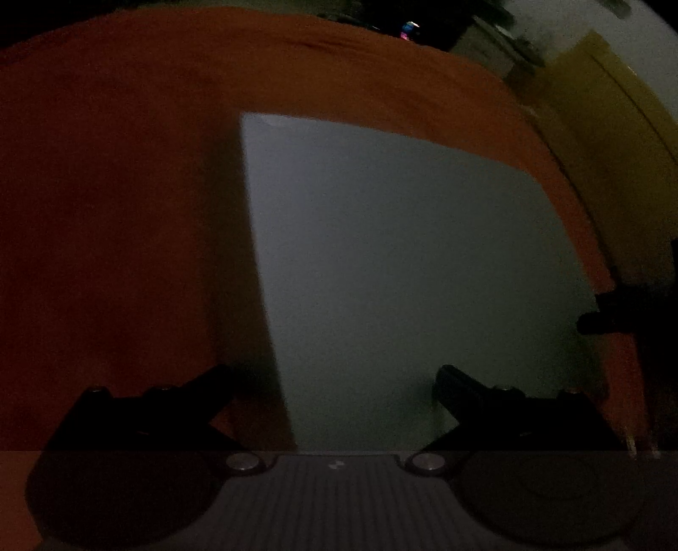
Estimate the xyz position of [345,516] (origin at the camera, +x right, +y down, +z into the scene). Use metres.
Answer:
(0.002, 0.037, 0.045)

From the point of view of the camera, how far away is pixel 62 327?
0.16 metres

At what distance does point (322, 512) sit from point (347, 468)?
1.4 cm

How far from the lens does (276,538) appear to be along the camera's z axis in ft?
0.13

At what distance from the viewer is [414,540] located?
0.04m

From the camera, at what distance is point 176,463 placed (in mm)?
55

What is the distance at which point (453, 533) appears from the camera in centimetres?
3.8

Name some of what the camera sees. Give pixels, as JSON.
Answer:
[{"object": "pale sheet", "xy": [403, 263]}, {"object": "yellowish cabinet", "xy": [615, 119]}, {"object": "orange cloth", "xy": [127, 212]}]

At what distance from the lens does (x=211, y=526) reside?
0.04 metres

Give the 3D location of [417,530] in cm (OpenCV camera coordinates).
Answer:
(1.3, 3.8, 4.0)

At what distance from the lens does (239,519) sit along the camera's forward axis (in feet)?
0.14

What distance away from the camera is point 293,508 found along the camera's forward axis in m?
0.05

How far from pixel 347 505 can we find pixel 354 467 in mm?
12

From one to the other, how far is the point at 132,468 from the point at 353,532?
47mm
